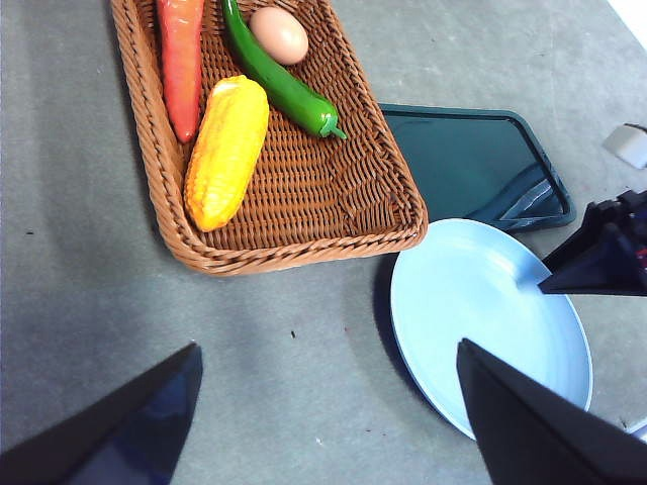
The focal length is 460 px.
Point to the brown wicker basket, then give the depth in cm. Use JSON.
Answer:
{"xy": [292, 258], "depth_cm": 29.1}

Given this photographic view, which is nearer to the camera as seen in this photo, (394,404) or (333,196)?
(394,404)

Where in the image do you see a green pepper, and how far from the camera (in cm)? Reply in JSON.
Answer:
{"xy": [282, 80], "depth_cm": 40.2}

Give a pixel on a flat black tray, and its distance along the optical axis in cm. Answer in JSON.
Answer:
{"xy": [466, 158], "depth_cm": 51.5}

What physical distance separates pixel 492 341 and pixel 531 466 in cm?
33.8

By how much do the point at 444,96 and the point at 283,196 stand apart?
292 millimetres

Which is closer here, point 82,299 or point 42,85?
point 82,299

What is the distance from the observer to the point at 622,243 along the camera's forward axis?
362 millimetres

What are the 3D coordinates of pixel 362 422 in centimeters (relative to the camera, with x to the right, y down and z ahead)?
(2.2, 12.7, 32.4)

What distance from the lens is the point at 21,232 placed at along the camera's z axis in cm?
29.4

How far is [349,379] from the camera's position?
336mm

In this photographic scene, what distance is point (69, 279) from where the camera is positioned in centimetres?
29.2

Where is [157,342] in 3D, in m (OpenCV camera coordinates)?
(-0.111, 0.063, 0.295)

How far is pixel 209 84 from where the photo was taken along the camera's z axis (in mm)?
401

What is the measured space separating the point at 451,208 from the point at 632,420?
10.16 inches

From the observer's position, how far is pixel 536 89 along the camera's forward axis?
0.67m

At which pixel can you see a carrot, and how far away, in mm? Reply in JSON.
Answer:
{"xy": [182, 60], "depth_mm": 353}

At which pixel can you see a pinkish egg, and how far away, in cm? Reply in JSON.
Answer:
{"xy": [278, 33], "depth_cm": 41.8}

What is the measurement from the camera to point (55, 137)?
335mm

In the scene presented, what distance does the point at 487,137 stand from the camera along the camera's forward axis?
0.55m

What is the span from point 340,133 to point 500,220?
0.20 meters

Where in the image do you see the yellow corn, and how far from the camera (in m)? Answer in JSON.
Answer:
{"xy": [227, 152], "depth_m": 0.316}

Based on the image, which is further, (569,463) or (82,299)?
(82,299)
